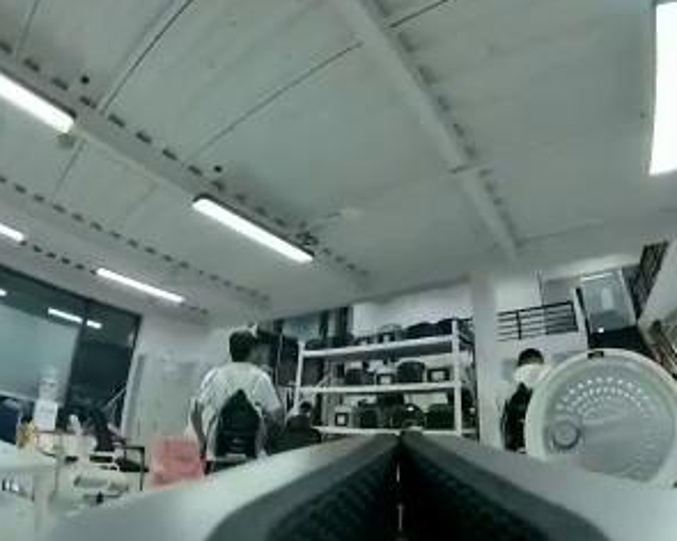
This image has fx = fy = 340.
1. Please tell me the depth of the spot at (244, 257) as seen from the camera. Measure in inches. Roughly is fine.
164 in or so.
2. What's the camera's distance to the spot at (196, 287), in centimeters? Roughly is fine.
It's about 464 cm away.
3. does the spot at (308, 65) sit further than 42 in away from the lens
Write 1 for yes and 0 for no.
1
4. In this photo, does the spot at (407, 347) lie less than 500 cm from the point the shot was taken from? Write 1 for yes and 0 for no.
1
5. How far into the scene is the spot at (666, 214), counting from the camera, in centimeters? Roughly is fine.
Somewhere near 241 cm.
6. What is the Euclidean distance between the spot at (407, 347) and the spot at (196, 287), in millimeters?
Roughly 2962 mm.
